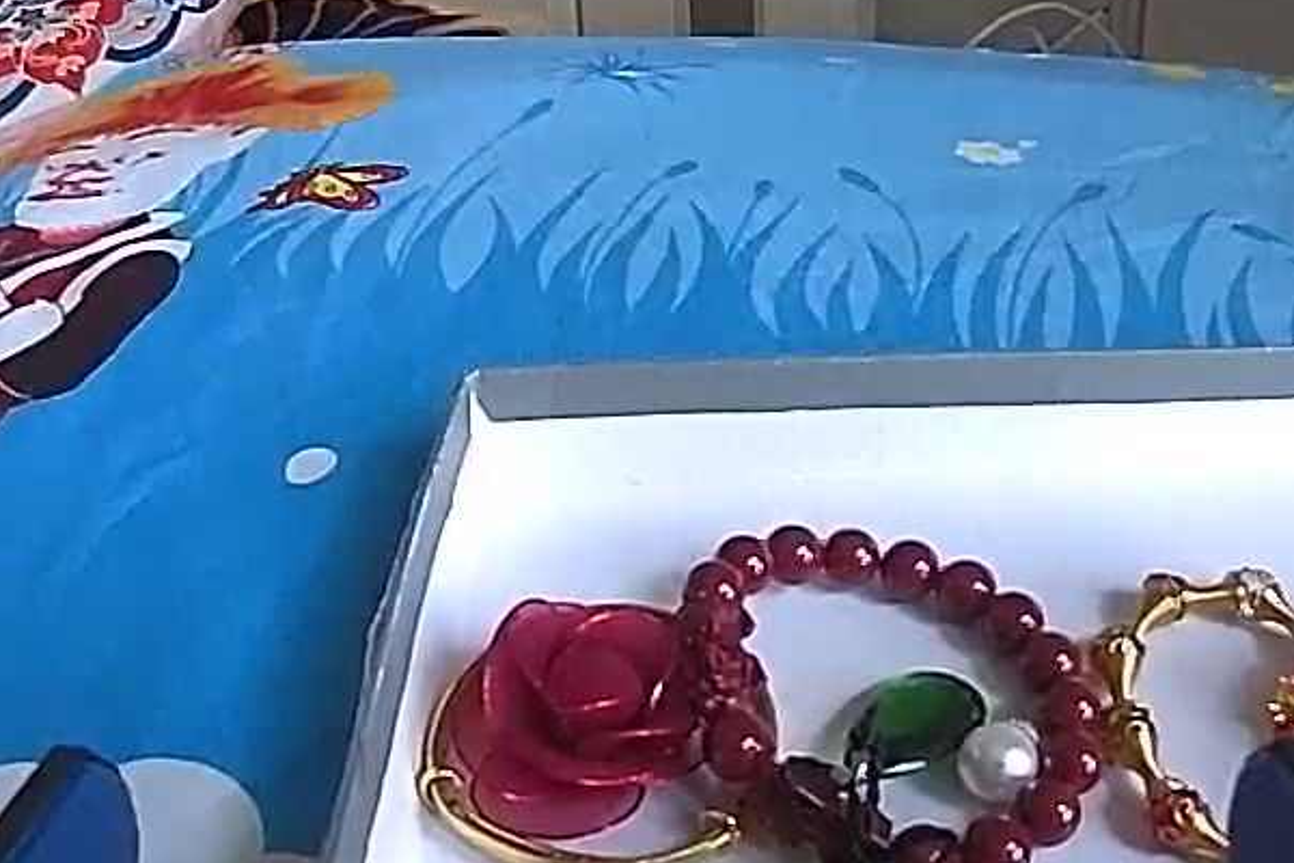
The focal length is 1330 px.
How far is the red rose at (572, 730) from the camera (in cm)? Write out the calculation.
True size: about 4.0 cm
Opposite edges: (572, 603), (572, 838)
Size in pixels = 838 - 603 = 235 px
Depth = focal length * true size / size in pixels = 1330 * 4.0 / 235 = 22.6 cm
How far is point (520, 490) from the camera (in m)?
0.275
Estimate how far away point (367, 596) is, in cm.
27.1
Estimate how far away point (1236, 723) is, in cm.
22.7
